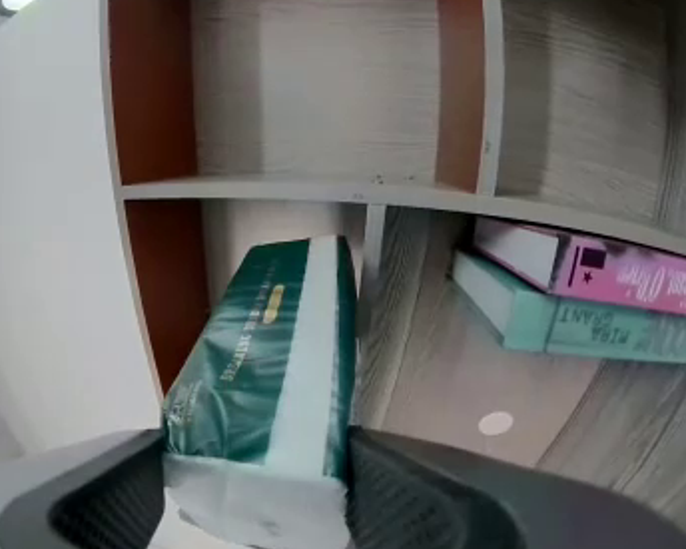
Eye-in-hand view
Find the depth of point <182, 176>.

The camera's distance to point <182, 176> comes out to 285 mm.

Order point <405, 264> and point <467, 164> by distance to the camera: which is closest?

Of point <405, 264> and point <467, 164>, the camera is closer to point <467, 164>.

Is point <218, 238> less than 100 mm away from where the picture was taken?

no

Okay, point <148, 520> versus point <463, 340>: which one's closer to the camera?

Checking point <148, 520> against point <463, 340>, the one with less depth is point <148, 520>.

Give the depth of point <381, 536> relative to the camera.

The range from the camera to point <381, 536> is 67 mm.

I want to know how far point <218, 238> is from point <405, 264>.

Measured in 3D, the distance from point <218, 238> to point <405, 264> is 225 mm.

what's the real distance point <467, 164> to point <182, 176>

The direct distance between point <467, 164> and point <182, 176> works out to 268 mm.

